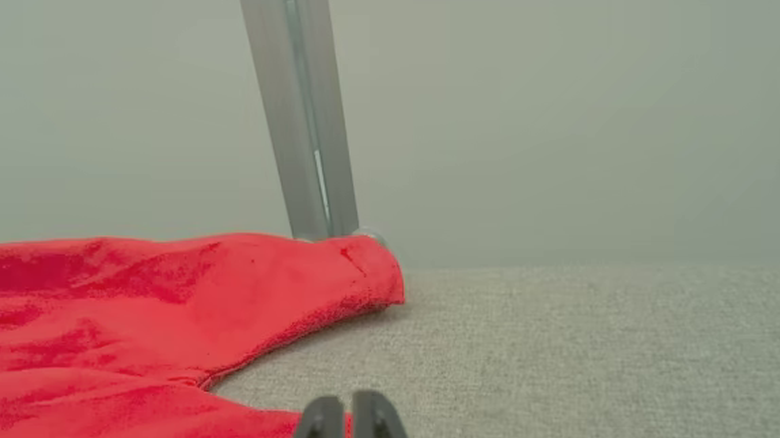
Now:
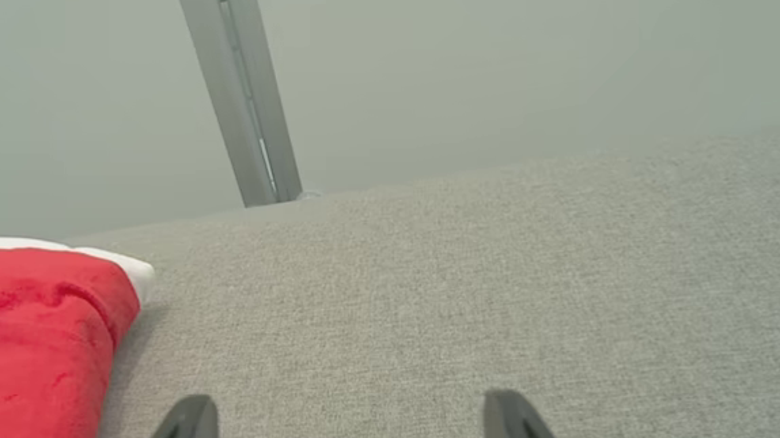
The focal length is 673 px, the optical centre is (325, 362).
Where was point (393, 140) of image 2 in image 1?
[469, 184]
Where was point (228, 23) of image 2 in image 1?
[293, 26]
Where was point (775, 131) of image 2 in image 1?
out of view
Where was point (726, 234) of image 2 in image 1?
out of view
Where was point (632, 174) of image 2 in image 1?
[770, 335]
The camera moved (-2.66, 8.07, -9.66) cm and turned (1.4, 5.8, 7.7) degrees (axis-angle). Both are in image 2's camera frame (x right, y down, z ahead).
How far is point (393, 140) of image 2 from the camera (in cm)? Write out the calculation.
Same point in image 1: (469, 184)
Lens distortion: small
Corrected for the turn = (469, 184) rotated by (-1.4, -5.8, -7.7) degrees = (375, 191)
Parallax in y = 191 − 140 = 51 px
Pixels from centre = 191 − 362 = -171 px
Depth = (focal length × move down − pixels from centre × move ahead) ÷ parallax = (673 × 8.07 − (-171) × (-9.66)) ÷ 51 = (5431.11 − 1651.86) ÷ 51 = 3779.25 ÷ 51 = 74.1 cm
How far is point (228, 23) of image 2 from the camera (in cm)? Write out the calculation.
Same point in image 1: (293, 26)
Lens distortion: small
Corrected for the turn = (293, 26) rotated by (-1.4, -5.8, -7.7) degrees = (181, 54)
Parallax in x = 181 − 228 = -47 px
Pixels from centre = 181 − 325 = -144 px
Depth = (focal length × move right − pixels from centre × move ahead) ÷ parallax = (673 × (-2.66) − (-144) × (-9.66)) ÷ (-47) = (-1790.18 − 1391.04) ÷ (-47) = -3181.22 ÷ (-47) = 67.7 cm
